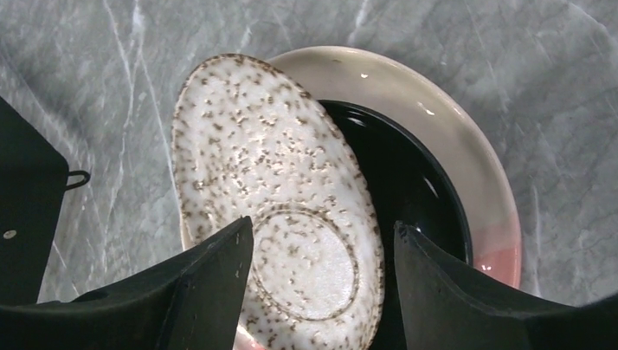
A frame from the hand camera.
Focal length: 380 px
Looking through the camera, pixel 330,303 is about 20 centimeters away.
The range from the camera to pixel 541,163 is 16 centimeters.
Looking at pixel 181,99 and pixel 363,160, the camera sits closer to pixel 363,160.
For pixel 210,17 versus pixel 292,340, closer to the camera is pixel 292,340.
